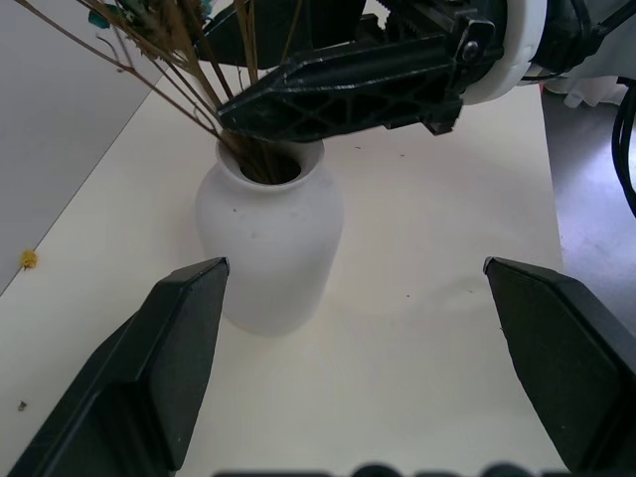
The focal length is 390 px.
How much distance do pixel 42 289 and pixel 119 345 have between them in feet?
0.924

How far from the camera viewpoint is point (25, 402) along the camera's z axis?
247mm

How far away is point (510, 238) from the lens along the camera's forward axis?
0.339m

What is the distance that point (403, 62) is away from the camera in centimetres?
10.4

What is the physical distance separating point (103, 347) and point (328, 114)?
0.077 metres

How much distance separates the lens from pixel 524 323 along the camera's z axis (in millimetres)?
86

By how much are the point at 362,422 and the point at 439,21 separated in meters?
0.234

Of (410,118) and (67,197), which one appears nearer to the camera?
(410,118)

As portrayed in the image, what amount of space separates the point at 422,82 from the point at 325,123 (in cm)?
2.9

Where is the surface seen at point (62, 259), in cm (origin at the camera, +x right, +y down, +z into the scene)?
(-19.8, 1.6, 29.8)

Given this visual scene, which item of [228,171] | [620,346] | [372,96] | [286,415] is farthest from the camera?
[286,415]

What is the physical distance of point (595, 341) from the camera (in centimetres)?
6.4

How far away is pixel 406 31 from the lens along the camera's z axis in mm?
131

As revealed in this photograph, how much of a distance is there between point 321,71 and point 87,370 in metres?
0.083

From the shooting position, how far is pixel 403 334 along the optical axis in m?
0.289

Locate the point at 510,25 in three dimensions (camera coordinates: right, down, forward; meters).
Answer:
(0.061, -0.069, 0.124)

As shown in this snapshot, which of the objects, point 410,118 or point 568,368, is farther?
point 410,118

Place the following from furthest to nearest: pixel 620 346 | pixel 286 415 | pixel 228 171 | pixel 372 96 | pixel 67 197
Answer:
pixel 67 197 > pixel 286 415 > pixel 228 171 > pixel 372 96 > pixel 620 346

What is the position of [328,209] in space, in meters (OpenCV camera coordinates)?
(0.005, -0.015, 0.198)

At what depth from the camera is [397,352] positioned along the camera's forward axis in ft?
0.924

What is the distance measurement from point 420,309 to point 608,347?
0.793 ft

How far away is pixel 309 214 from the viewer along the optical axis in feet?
0.617

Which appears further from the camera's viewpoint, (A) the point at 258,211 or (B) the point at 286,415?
(B) the point at 286,415
